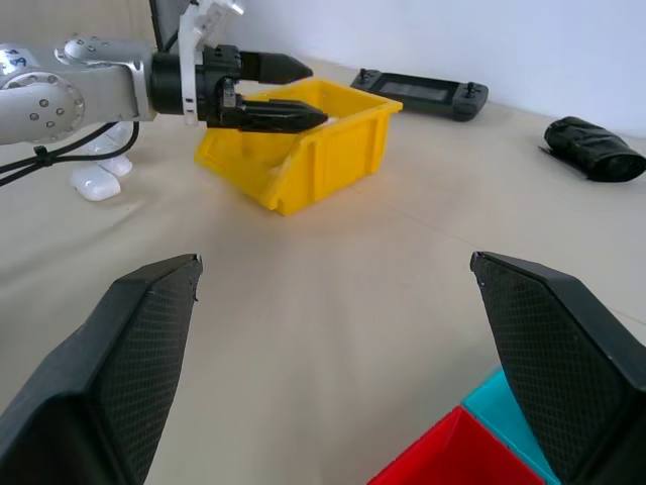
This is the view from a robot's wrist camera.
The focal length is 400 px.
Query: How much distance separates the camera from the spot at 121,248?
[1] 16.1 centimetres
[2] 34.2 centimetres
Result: 2
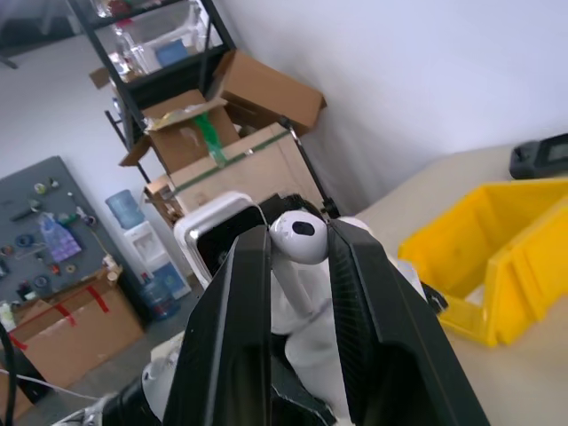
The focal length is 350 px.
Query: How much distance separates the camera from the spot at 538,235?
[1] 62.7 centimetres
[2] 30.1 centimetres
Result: 2
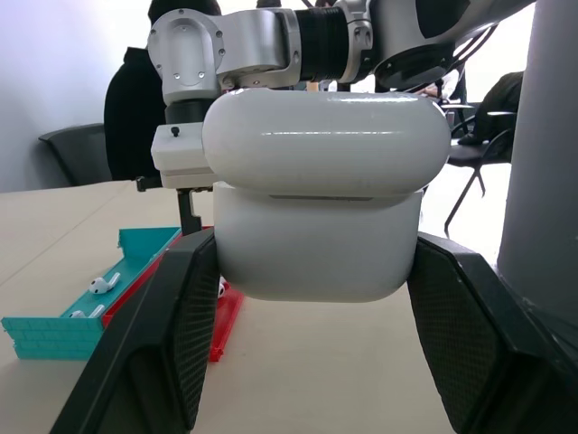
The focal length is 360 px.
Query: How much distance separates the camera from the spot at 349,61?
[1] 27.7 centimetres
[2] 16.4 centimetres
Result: 1
